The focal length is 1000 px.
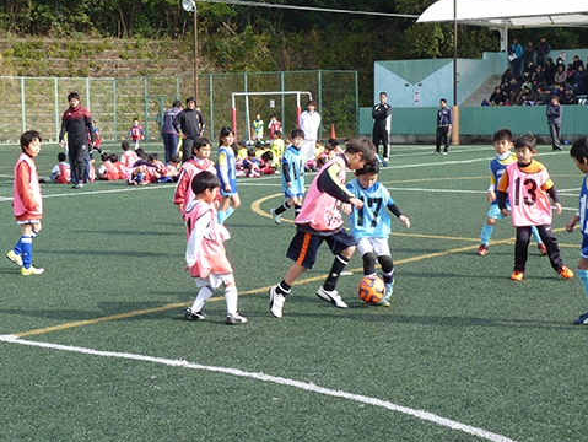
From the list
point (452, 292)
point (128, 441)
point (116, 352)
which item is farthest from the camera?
point (452, 292)

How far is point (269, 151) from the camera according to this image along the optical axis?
84.2 ft

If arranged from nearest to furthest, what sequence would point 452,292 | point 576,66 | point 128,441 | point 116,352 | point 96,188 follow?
point 128,441 < point 116,352 < point 452,292 < point 96,188 < point 576,66

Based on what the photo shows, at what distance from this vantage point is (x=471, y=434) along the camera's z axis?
539 cm

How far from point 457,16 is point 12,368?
37144 millimetres

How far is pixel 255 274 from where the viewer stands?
422 inches

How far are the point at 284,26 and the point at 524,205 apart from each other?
50.7m

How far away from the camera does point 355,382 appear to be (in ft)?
21.0

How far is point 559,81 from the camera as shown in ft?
133

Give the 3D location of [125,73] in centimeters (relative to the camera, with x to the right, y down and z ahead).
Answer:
(-889, -782, 5239)

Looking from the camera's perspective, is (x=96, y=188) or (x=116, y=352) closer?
(x=116, y=352)

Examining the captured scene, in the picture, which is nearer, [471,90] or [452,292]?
[452,292]

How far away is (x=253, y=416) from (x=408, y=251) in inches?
259

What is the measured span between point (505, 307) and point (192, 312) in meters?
2.72

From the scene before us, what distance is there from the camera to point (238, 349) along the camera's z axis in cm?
734

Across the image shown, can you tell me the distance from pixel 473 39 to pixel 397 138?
42.7 ft

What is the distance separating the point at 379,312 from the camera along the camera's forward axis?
8.67m

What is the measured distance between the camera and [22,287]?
394 inches

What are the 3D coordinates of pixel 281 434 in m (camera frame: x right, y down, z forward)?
(-0.07, 1.16, 5.42)

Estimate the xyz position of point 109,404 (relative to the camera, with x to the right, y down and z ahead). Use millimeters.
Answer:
(-1108, 1105, 5964)

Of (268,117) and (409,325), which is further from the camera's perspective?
(268,117)

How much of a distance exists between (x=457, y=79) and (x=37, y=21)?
2469 centimetres

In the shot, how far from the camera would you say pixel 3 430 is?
5503 millimetres
